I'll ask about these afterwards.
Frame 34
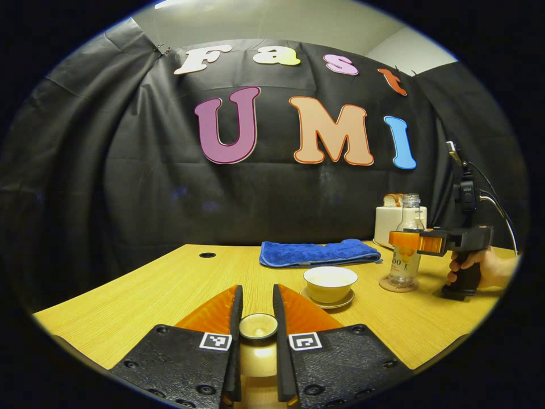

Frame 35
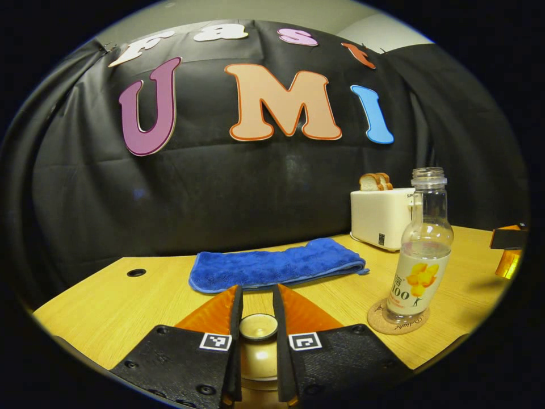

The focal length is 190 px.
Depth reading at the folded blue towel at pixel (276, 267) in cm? 29.8
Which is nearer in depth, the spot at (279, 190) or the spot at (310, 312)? spot at (310, 312)
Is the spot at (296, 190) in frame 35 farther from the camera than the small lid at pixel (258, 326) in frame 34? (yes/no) yes
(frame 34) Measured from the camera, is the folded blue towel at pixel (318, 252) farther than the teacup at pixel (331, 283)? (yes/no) yes
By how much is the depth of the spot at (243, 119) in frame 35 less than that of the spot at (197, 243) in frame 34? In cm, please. 21.2
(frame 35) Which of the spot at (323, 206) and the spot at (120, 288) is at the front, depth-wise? spot at (120, 288)
